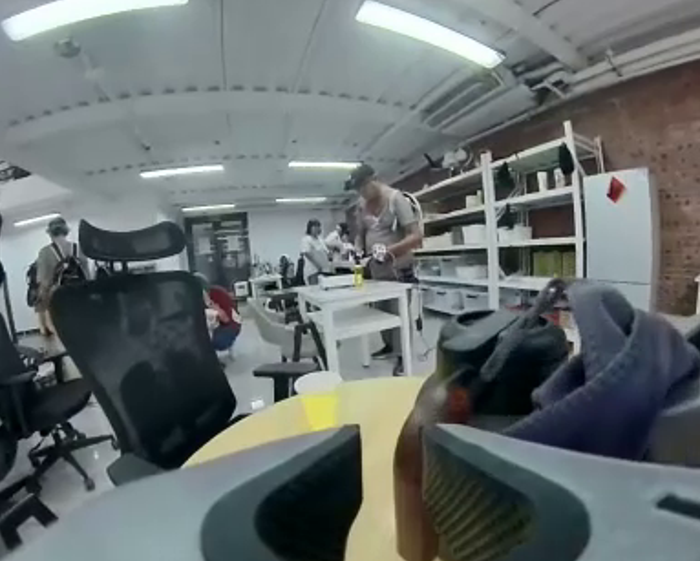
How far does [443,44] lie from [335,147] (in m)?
3.100

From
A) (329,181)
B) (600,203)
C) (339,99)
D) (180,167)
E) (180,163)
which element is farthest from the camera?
(329,181)

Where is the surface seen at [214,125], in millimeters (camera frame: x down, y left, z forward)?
(-2021, 1807, 3241)

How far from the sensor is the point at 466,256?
325.1 centimetres

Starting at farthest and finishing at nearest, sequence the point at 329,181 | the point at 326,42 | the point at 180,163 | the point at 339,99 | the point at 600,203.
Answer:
the point at 329,181
the point at 180,163
the point at 339,99
the point at 326,42
the point at 600,203

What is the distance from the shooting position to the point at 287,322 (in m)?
2.019

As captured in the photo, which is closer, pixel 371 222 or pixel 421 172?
pixel 371 222

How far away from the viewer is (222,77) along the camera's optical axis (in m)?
2.322

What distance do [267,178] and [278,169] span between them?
33.6 cm

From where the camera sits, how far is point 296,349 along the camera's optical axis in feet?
5.174

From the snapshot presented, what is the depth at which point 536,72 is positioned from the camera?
1.944 meters

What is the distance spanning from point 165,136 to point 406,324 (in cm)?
393.0

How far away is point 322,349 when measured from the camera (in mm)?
1623

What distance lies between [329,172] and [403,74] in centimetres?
292.6

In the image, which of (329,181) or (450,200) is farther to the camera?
(329,181)

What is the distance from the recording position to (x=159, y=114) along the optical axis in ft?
8.148

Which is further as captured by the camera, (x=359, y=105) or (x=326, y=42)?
(x=359, y=105)

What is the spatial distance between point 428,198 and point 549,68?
2.391 m

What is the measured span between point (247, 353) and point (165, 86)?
3.023 metres

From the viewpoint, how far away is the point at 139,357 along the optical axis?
0.719 metres

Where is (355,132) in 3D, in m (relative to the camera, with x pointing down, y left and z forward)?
(-2.263, -0.042, 3.948)

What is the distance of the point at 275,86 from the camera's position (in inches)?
103.96

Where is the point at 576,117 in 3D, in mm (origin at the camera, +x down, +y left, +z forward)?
(-1720, -2248, 2018)
